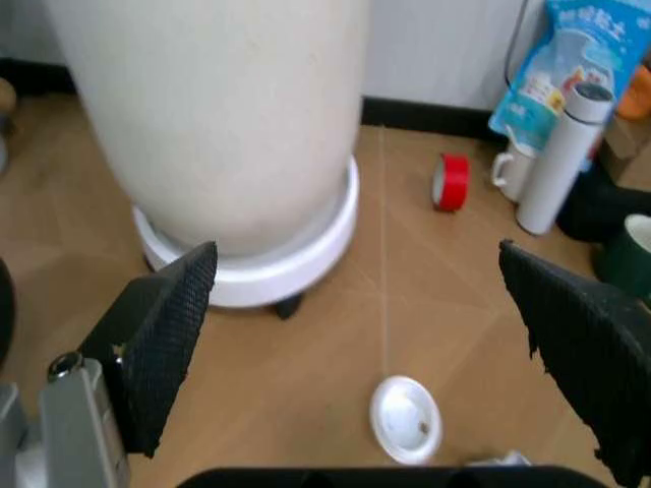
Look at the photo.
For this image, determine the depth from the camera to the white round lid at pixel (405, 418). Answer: About 462 mm.
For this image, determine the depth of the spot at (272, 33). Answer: About 300 mm.
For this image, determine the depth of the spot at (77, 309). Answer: About 549 mm.
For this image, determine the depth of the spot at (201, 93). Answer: About 313 mm.
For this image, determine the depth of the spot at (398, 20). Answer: About 758 mm.
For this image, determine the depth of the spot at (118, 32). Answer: About 288 mm.
